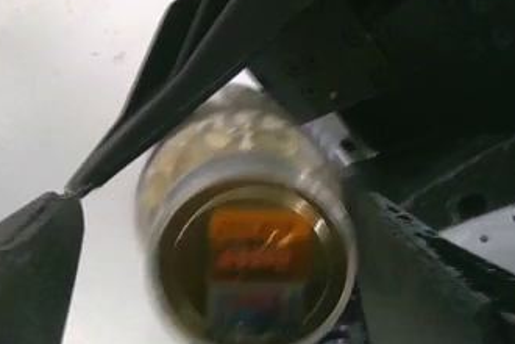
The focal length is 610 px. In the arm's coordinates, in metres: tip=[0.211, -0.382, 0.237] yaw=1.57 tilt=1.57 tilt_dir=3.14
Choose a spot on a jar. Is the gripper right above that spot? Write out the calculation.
Jar: pixel (242, 219)
Where the gripper would land: (214, 205)
Gap right in the picture: about -0.018 m (measured parallel to the ground, though from here the point appears right of the landing spot)
Gap up in the picture: about -0.022 m
Picture right, in the arm's axes = (cos(yaw), sin(yaw)) = (cos(1.57), sin(1.57)) = (0.001, 1.000)
Picture up, in the arm's axes = (-sin(yaw), cos(yaw)) = (-1.000, 0.001)
Move = gap right * picture right + gap up * picture up = -0.018 * (0.001, 1.000) + (-0.022) * (-1.000, 0.001) = (0.022, -0.018) m
Goal = tip + move = (0.211, -0.382) + (0.022, -0.018) = (0.233, -0.400) m
Length of the move = sqrt(0.022^2 + (-0.018)^2) = 0.028 m
Lined up (within 0.02 m)? 0.028 >= 0.02, so no
